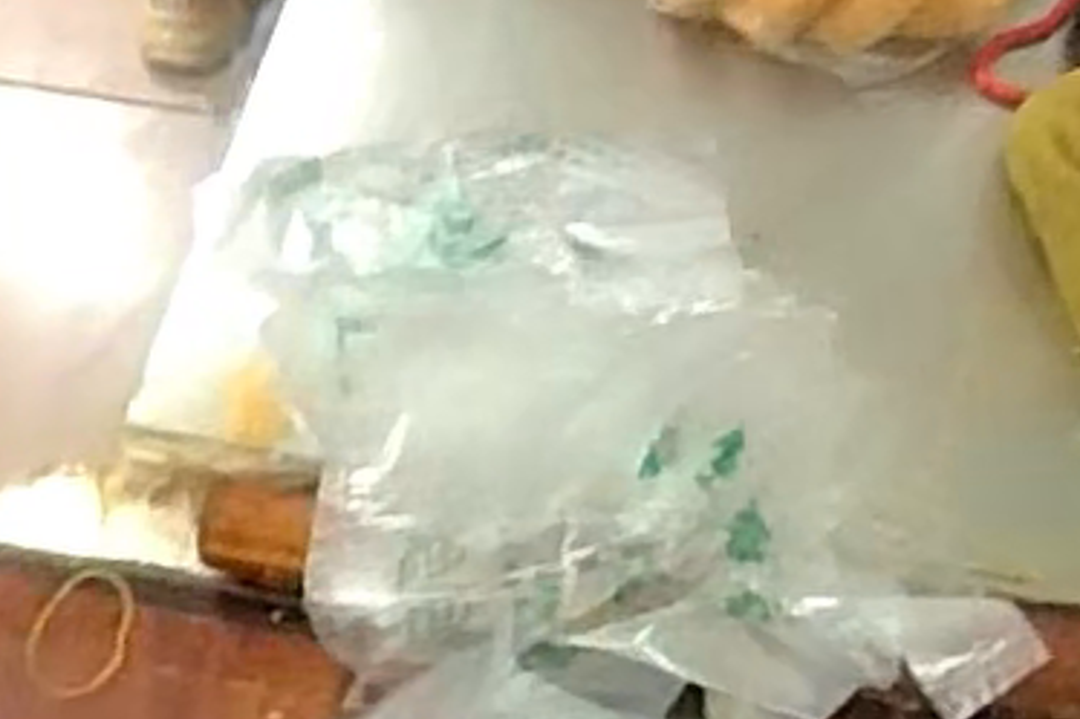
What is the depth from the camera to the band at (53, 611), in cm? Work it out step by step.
Edges: (79, 570), (79, 700)
Actual size across the view ≈ 4.3 cm
Size in the image = 700 - 570 = 130 px
Focal length ≈ 1700 px
Depth = focal length × actual size / size in the image = 1700 × 4.3 / 130 = 56.2 cm
